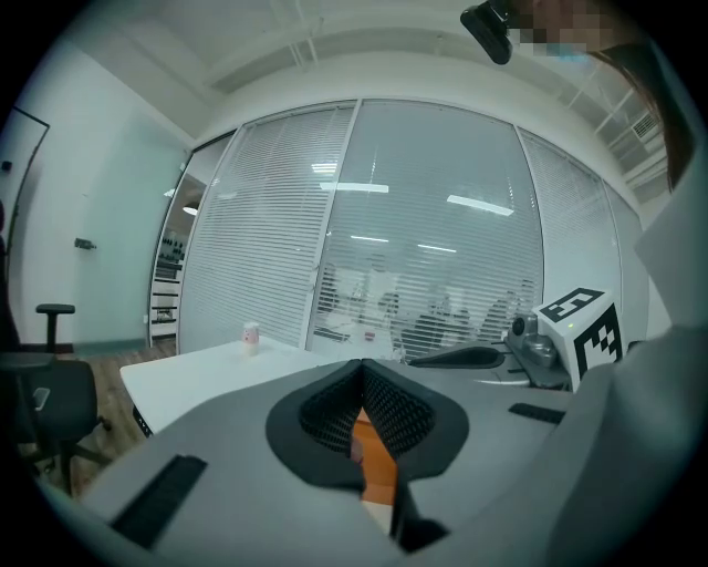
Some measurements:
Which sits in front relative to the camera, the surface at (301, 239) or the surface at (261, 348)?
surface at (261, 348)
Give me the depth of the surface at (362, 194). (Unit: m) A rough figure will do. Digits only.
0.74
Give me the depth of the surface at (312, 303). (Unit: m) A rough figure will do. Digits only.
0.71
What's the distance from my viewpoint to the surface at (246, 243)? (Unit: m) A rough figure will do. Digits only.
0.82
